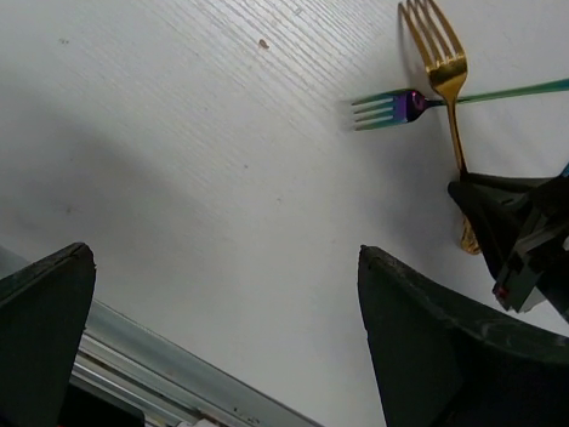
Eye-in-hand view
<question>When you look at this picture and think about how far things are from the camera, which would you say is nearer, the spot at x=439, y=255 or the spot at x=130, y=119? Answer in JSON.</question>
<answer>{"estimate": "spot at x=130, y=119"}</answer>
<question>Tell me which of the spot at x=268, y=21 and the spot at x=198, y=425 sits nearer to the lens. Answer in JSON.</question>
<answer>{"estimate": "spot at x=268, y=21"}</answer>
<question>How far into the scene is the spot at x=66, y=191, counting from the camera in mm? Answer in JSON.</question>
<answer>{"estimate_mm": 295}</answer>
